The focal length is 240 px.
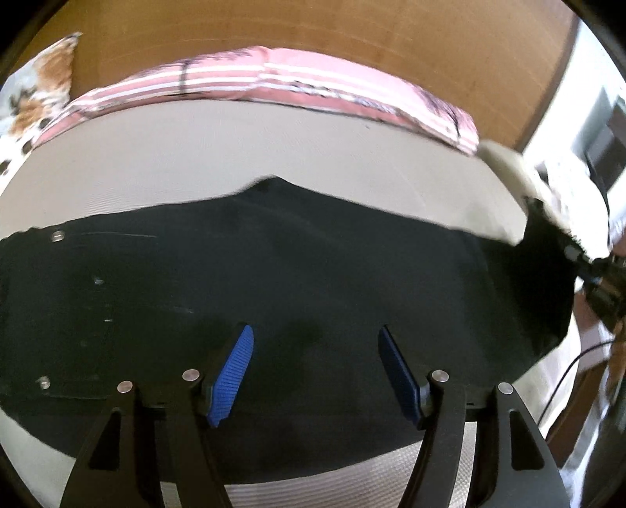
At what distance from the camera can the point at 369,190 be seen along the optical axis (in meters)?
0.277

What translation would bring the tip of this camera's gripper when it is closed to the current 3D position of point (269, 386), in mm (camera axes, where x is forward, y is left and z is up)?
(5, 28, -42)

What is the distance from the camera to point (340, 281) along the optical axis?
0.194 meters

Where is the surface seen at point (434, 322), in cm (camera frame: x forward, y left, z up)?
(19.7, -11.0, -5.3)

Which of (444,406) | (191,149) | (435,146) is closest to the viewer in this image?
(444,406)

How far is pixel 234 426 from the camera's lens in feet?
0.379

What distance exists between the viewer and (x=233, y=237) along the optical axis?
17.4cm

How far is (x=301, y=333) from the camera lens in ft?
0.536

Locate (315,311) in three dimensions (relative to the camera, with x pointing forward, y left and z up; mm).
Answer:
(176, -1, -35)

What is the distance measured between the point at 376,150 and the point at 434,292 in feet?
0.798

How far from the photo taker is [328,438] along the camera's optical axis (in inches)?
4.97

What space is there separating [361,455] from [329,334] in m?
0.093

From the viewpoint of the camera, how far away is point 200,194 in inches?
8.36

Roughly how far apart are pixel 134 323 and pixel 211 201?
115mm

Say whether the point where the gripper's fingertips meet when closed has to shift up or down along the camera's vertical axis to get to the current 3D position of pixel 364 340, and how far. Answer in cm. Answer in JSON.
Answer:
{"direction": "down", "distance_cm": 2.3}

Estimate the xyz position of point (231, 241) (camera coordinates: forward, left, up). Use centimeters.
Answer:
(17.3, 6.2, 1.7)

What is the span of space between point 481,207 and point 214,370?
463 millimetres

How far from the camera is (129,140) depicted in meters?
0.235

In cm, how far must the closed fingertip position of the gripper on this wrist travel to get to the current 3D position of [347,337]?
5.2

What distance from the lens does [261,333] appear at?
0.154m

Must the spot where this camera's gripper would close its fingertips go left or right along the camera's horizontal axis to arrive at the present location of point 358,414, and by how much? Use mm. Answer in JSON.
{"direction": "right", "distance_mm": 30}

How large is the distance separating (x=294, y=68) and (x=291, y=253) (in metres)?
0.347

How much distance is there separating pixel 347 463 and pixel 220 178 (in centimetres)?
27.6

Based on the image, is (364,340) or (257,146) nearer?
(364,340)

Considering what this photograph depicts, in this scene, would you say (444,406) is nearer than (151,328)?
Yes

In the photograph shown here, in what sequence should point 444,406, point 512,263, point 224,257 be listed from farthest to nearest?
1. point 512,263
2. point 224,257
3. point 444,406

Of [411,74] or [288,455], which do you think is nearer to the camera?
[288,455]
